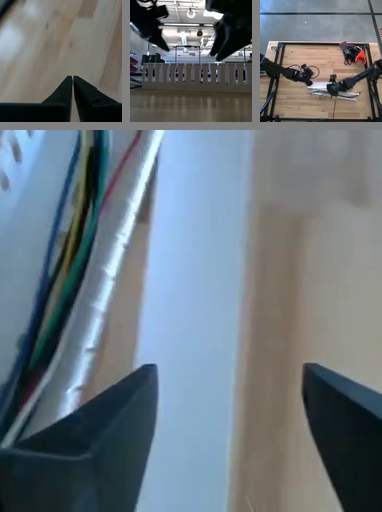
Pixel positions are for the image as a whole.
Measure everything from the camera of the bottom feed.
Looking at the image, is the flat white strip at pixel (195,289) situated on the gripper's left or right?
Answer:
Left.
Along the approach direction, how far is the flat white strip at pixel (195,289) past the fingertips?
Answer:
Approximately 0.083 m.
